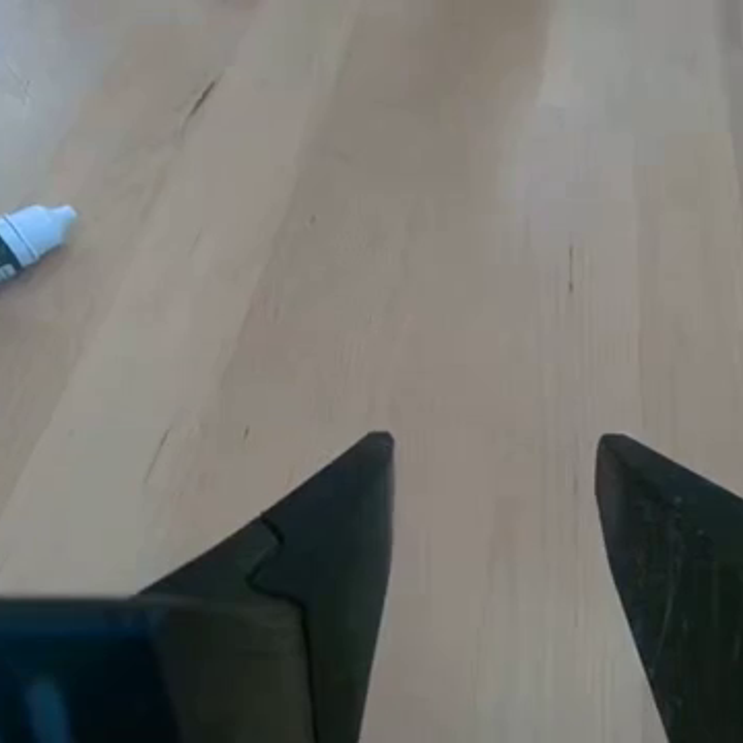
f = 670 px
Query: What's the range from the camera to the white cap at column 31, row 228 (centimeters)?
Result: 22.0 centimeters
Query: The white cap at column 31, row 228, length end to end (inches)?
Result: 0.9 inches
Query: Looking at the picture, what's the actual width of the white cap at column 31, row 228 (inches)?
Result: 0.6 inches
